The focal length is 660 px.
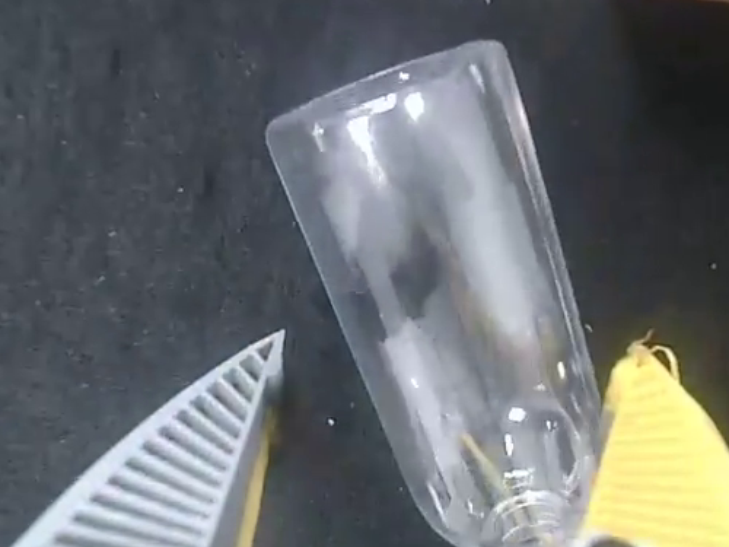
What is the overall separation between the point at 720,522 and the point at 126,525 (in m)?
0.075

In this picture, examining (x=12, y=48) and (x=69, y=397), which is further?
(x=69, y=397)

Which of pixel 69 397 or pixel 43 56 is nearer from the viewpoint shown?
pixel 43 56

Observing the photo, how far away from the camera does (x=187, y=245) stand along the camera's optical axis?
5.62 inches

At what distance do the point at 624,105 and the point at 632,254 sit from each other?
3.2cm

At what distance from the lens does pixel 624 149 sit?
0.138 m

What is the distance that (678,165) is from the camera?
0.140 meters

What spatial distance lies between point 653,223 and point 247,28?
0.095 metres

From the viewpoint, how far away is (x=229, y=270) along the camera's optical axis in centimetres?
14.5

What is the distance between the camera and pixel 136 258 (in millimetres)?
144

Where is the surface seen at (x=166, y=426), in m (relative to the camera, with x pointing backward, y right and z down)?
(-0.101, -0.030, 0.023)

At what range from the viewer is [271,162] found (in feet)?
0.451

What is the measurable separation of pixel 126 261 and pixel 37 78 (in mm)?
41

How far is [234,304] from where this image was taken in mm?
147

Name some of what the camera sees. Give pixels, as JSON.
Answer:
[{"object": "clear bottle", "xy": [439, 298]}]

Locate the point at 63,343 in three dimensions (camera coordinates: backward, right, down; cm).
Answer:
(-14.9, -6.8, 1.6)

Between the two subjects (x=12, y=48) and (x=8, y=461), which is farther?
(x=8, y=461)

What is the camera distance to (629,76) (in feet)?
0.440
